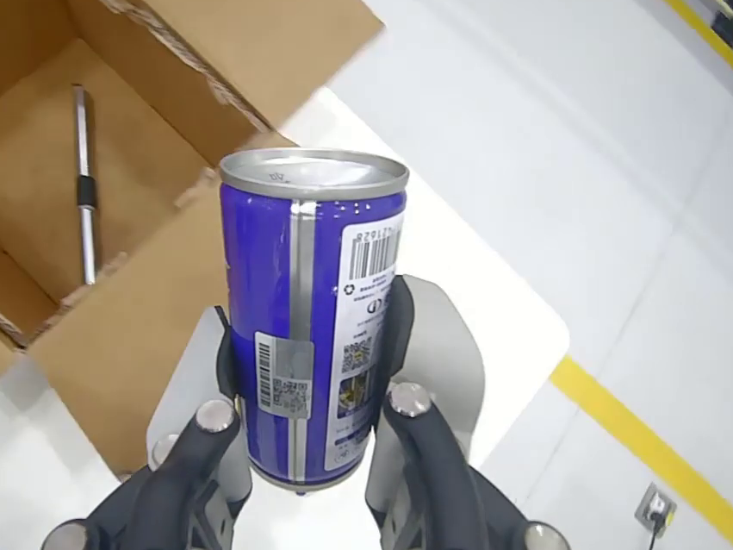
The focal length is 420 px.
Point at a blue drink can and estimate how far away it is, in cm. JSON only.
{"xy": [312, 316], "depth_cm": 9.2}
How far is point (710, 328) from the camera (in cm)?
129.2
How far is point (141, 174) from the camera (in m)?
0.445
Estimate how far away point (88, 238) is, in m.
0.417
